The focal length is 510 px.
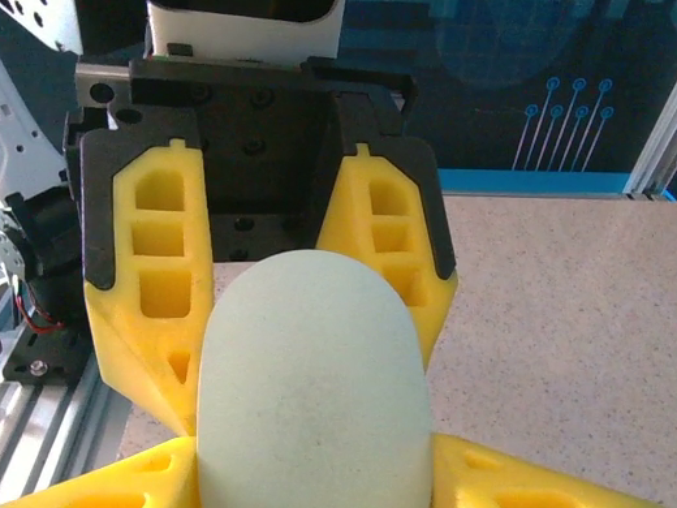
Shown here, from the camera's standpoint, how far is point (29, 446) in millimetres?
398

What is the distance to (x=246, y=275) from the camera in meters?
0.094

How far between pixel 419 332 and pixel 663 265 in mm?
646

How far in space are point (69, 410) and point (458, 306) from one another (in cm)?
39.8

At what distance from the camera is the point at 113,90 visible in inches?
5.09

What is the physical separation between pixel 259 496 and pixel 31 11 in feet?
0.746

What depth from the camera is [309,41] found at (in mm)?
144

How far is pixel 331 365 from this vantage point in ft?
0.287

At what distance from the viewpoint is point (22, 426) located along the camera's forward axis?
16.19 inches

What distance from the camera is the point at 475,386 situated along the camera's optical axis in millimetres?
479

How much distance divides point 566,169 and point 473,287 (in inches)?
14.15

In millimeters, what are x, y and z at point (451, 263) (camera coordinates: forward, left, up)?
(126, -27, -3)

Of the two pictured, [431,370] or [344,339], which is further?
[431,370]

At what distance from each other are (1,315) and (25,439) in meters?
0.165

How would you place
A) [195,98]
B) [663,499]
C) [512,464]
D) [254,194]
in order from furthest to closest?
1. [663,499]
2. [254,194]
3. [195,98]
4. [512,464]

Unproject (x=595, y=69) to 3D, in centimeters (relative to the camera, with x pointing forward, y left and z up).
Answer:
(72.7, -35.3, 25.3)

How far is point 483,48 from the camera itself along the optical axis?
0.699 metres

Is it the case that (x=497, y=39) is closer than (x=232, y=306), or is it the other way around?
(x=232, y=306)

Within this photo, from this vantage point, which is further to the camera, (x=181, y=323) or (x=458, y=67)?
(x=458, y=67)

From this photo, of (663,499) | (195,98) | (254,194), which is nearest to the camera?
(195,98)

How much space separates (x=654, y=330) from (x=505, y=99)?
37.1cm

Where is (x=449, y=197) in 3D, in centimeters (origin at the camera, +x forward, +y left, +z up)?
(73.0, -15.6, 7.9)

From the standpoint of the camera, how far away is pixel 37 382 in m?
0.437
